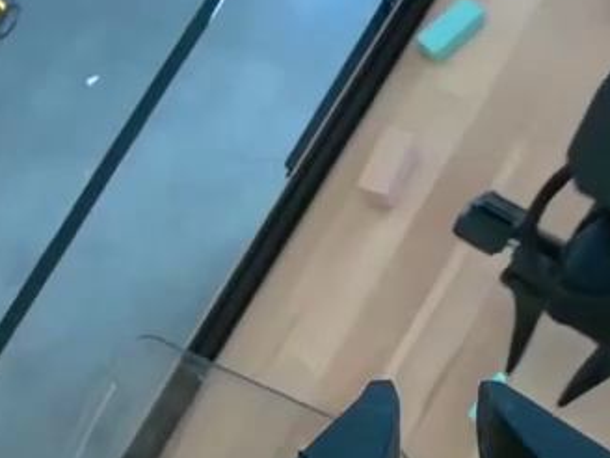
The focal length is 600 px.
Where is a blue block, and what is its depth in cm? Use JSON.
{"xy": [458, 25], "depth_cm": 55.2}
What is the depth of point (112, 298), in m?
1.483
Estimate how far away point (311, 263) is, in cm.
54.1
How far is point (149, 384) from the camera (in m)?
0.533
